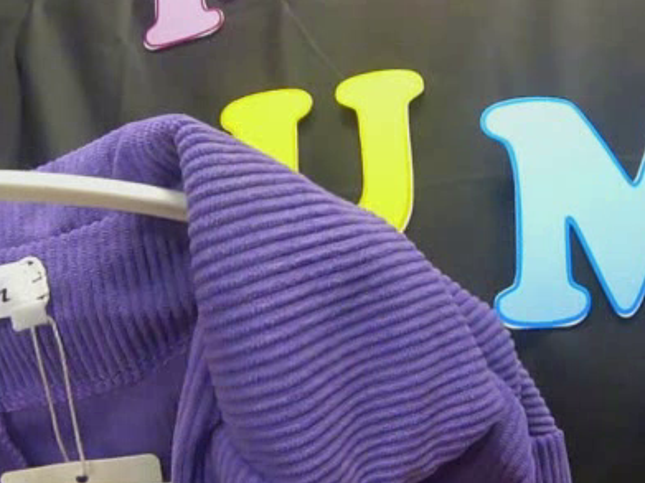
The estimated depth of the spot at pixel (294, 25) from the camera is 950 millimetres.
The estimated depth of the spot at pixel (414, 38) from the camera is 841 millimetres.
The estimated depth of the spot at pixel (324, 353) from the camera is 115 millimetres.
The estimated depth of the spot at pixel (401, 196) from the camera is 808 millimetres.
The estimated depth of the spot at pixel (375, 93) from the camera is 855 millimetres.
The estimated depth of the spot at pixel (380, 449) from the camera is 119 millimetres.
